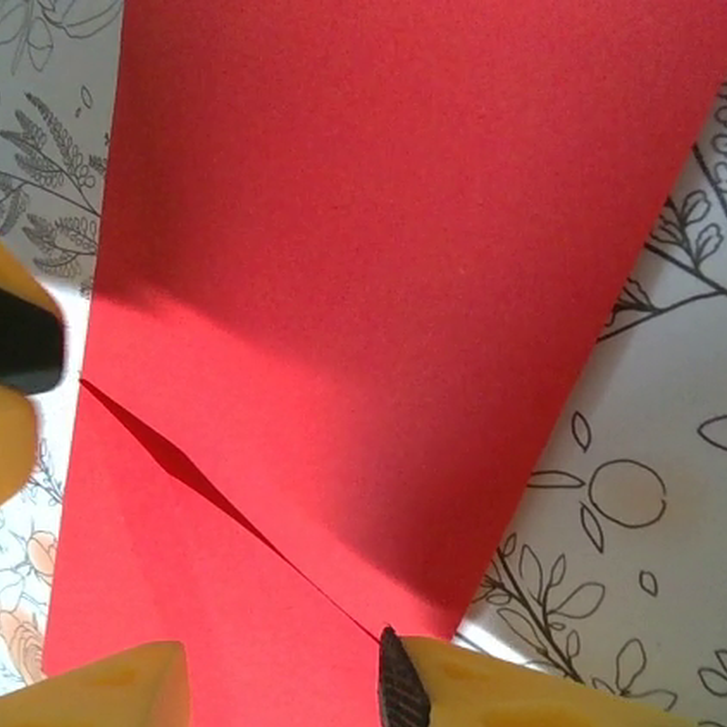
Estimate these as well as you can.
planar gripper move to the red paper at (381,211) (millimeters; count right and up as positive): (14, 57)
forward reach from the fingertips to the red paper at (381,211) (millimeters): 31
